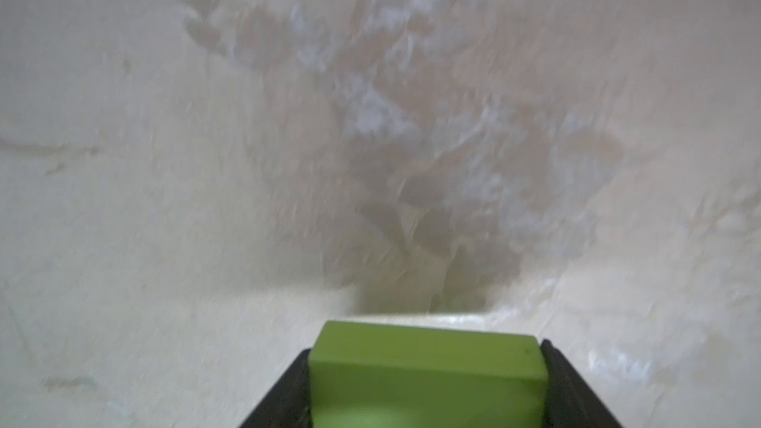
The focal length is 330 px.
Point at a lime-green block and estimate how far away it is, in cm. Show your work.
Location: (432, 393)
Opposite edges: (311, 384), (543, 402)
Size in pixels = √((543 - 311)² + (402 - 384)²) = 233 px
Actual size ≈ 5.8 cm
Depth = focal length · actual size / size in pixels = 330 · 5.8 / 233 = 8.2 cm
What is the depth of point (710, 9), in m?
0.120
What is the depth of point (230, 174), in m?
0.116
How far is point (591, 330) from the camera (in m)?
0.130
